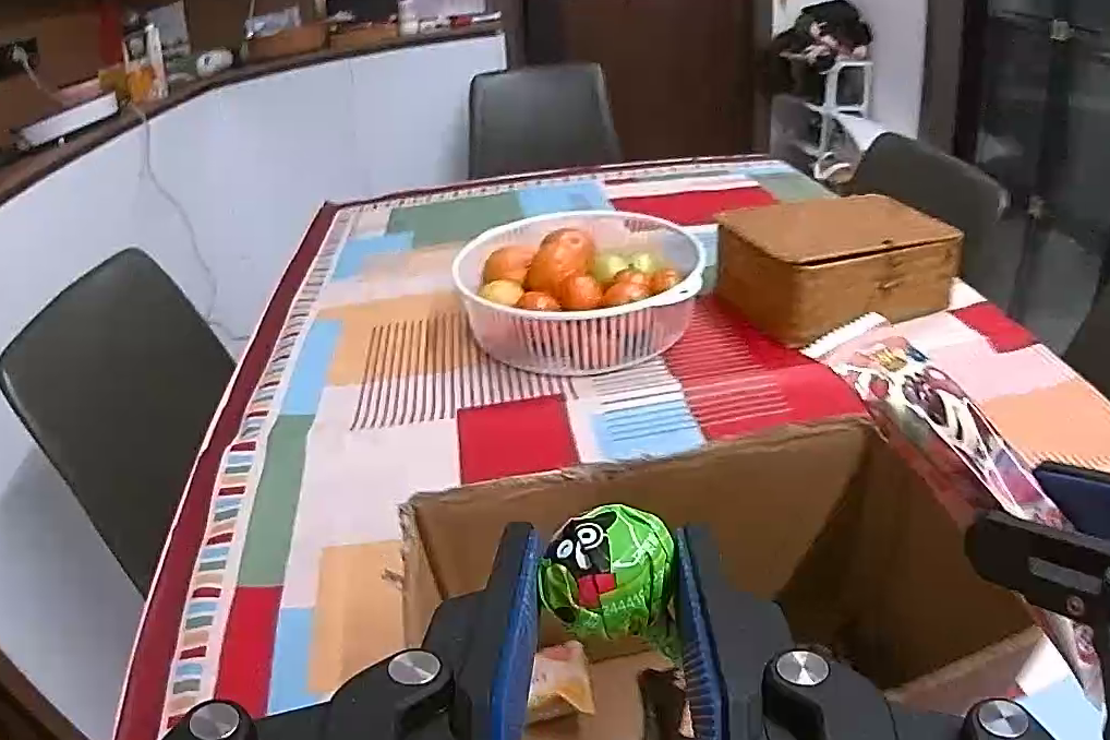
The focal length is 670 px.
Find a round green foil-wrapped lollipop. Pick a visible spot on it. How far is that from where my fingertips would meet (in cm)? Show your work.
Where the fingertips would meet: at (604, 548), depth ≈ 13.1 cm
Round green foil-wrapped lollipop: at (611, 559), depth ≈ 10.9 cm
Ahead = object depth - fingertip depth = 10.9 - 13.1 = -2.2 cm
Right of the fingertips ≈ 0.1 cm
Down from the fingertips ≈ -0.4 cm
Total distance = sqrt(ahead^2 + right^2 + down^2) = sqrt((-2.2)^2 + 0.1^2 + (-0.4)^2) = 2.2 cm
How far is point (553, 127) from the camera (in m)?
1.677
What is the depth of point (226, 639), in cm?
37.2
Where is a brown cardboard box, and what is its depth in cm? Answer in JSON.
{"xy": [822, 520], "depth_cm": 34.1}
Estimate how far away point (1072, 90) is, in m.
1.307
